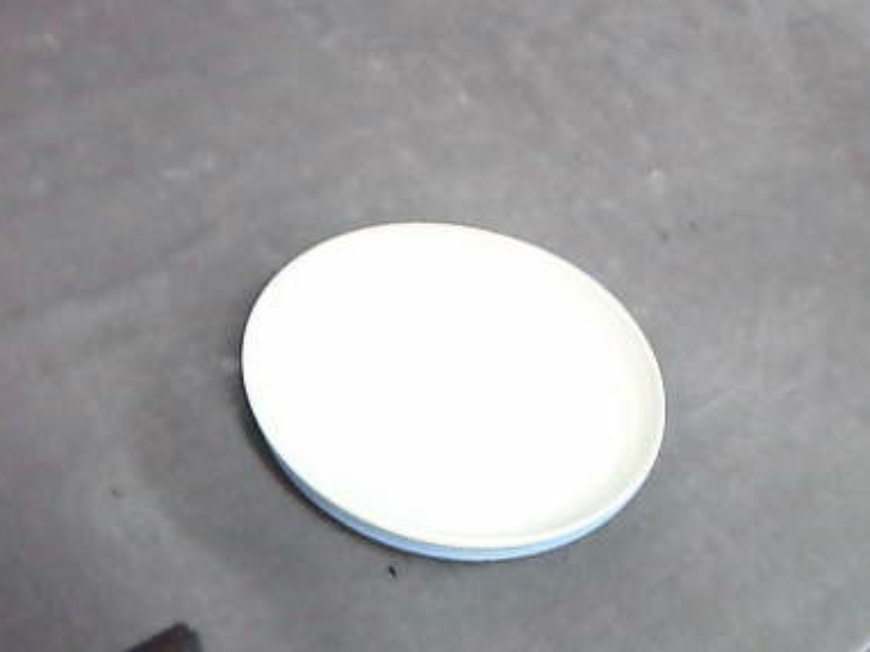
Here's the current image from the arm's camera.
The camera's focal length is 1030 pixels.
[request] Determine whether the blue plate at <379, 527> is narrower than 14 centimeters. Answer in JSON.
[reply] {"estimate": false}
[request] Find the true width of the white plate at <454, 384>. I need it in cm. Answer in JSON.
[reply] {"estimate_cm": 20.8}
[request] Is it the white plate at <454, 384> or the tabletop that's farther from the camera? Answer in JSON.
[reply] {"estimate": "tabletop"}
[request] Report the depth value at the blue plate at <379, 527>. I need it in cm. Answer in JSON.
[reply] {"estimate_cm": 45.9}
